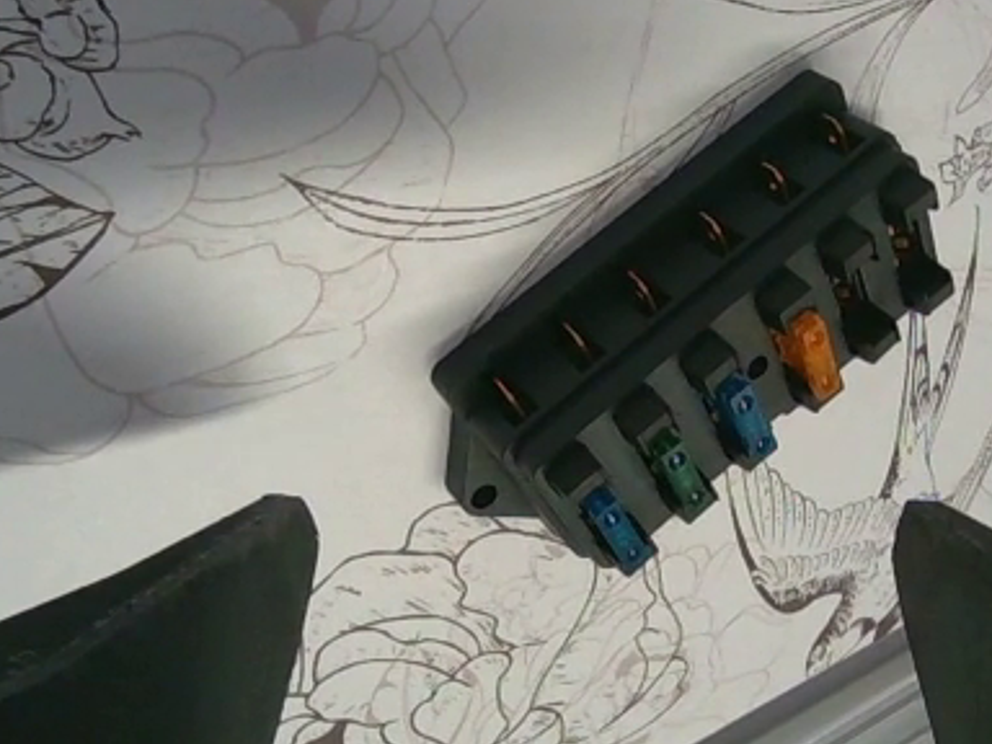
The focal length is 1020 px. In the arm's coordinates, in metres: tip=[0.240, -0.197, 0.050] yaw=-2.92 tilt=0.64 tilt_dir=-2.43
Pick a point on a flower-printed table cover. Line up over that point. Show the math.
Flower-printed table cover: at (207, 83)
Where the gripper would land: (464, 405)
Offset right in the picture ≈ -0.028 m
Offset up in the picture ≈ 0.058 m
Picture right, in the arm's axes = (cos(yaw), sin(yaw)) = (cos(-2.92), sin(-2.92)) = (-0.976, -0.220)
Picture up, in the arm's axes = (-sin(yaw), cos(yaw)) = (0.220, -0.976)
Move = offset right × picture right + offset up × picture up = -0.028 × (-0.976, -0.220) + 0.058 × (0.220, -0.976) = (0.040, -0.050) m
Target = tip + move = (0.240, -0.197) + (0.040, -0.050) = (0.280, -0.247) m
Distance to move = √(0.040² + (-0.050)²) = 0.064 m
Lined up before the move (within 0.02 m)? 0.064 ≥ 0.02, so no
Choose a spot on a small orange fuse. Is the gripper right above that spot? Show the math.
Small orange fuse: at (804, 342)
Where the gripper would land: (464, 405)
Offset right in the picture ≈ 0.054 m
Offset up in the picture ≈ 0.007 m
Picture right, in the arm's axes = (cos(yaw), sin(yaw)) = (cos(-2.92), sin(-2.92)) = (-0.976, -0.220)
Picture up, in the arm's axes = (-sin(yaw), cos(yaw)) = (0.220, -0.976)
Move = offset right × picture right + offset up × picture up = 0.054 × (-0.976, -0.220) + 0.007 × (0.220, -0.976) = (-0.051, -0.019) m
Target = tip + move = (0.240, -0.197) + (-0.051, -0.019) = (0.189, -0.216) m
Distance to move = √((-0.051)² + (-0.019)²) = 0.054 m
Lined up (within 0.02 m)? 0.054 ≥ 0.02, so no
